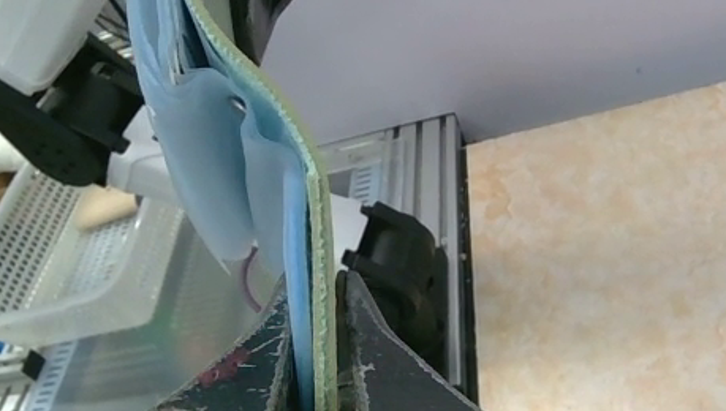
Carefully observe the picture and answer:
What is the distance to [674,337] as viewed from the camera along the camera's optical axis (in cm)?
54.7

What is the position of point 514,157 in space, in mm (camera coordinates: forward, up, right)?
(748, 53, 165)

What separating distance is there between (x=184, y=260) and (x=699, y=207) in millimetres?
574

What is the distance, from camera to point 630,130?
2.335 ft

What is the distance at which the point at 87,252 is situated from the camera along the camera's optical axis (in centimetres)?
91.2

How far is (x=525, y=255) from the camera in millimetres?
656

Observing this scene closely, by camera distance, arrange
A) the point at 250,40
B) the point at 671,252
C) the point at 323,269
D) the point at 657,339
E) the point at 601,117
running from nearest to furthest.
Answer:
1. the point at 323,269
2. the point at 250,40
3. the point at 657,339
4. the point at 671,252
5. the point at 601,117

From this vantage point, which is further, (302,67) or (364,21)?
(302,67)

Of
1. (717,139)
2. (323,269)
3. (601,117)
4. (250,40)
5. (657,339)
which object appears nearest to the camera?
(323,269)

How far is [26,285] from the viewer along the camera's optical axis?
0.860m

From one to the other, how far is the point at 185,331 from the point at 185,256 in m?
0.117

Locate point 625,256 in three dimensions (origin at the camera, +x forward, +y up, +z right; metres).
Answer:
(0.613, -0.045, 0.233)

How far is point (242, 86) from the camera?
0.114m

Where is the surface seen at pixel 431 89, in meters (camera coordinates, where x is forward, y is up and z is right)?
(0.812, 0.138, 0.080)

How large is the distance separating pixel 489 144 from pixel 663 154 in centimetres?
18.5

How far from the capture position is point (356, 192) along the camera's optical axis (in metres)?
0.807

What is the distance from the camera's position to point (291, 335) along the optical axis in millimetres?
103

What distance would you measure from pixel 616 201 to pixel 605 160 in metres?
0.057

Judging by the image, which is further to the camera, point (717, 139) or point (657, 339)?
point (717, 139)

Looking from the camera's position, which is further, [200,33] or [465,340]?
[465,340]

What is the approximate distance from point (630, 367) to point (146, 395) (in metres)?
0.477

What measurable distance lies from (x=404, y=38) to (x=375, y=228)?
0.298 m

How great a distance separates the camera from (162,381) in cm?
72.2
